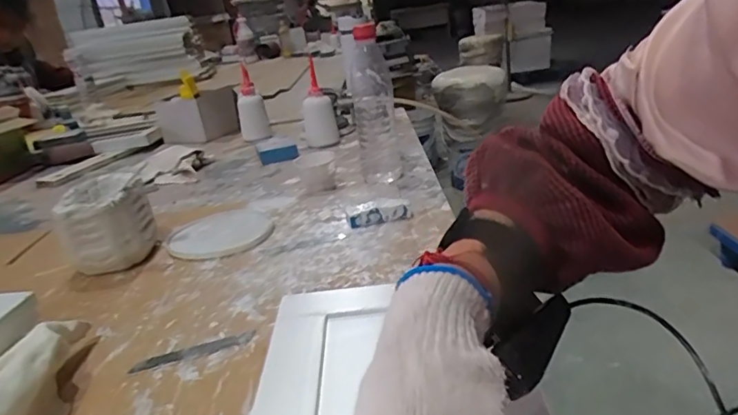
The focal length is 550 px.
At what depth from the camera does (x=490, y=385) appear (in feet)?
0.76

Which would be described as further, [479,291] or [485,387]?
[479,291]

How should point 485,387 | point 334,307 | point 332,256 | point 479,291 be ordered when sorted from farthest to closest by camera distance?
point 332,256
point 334,307
point 479,291
point 485,387

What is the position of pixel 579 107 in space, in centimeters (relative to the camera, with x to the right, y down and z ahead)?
(12.2, -5.8, 31.7)

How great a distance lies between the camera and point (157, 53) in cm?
254.7

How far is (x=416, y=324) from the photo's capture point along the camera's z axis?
0.24 metres

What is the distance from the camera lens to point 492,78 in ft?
8.95

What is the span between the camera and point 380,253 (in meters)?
0.56

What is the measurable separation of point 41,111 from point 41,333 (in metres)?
1.46

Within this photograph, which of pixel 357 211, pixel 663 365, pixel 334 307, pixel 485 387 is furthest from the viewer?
pixel 663 365

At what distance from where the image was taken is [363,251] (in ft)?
1.87

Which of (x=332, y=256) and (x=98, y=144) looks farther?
(x=98, y=144)

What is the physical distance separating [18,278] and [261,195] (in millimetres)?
323

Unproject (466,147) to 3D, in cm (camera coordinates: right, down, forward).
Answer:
(48.9, -30.3, 274.6)

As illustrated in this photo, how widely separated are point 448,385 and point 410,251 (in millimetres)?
336

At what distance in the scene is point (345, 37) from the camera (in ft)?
3.65

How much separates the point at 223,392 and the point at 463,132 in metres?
2.44

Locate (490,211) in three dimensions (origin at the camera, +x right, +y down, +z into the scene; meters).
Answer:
(0.068, 0.002, 0.304)

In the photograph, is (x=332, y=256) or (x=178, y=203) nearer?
(x=332, y=256)

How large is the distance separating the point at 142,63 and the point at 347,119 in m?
1.80

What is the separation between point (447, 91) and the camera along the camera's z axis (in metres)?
2.61

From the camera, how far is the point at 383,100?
30.20 inches

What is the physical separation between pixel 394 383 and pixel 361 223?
409mm
